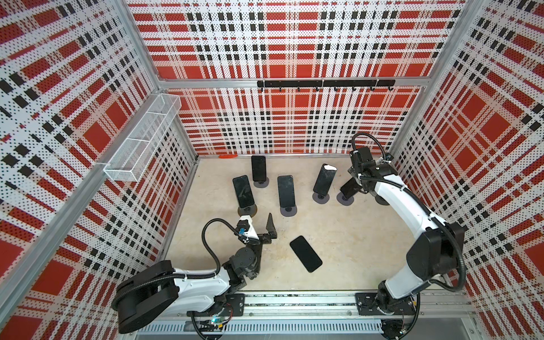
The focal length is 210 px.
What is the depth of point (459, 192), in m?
0.794
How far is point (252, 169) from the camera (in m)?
1.025
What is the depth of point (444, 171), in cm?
86.2
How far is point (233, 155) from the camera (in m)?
1.271
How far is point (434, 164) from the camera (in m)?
0.922
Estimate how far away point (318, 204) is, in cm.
103.0
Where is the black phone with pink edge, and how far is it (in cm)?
(325, 177), 97.0 cm
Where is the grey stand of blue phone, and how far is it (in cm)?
(342, 200), 103.4 cm
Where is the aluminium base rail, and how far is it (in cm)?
(322, 312), 74.0 cm
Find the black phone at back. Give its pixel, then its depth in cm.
(259, 163), 101.1 cm
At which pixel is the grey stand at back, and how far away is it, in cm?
(260, 184), 110.5 cm
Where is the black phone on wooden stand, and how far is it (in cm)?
(245, 197), 92.5 cm
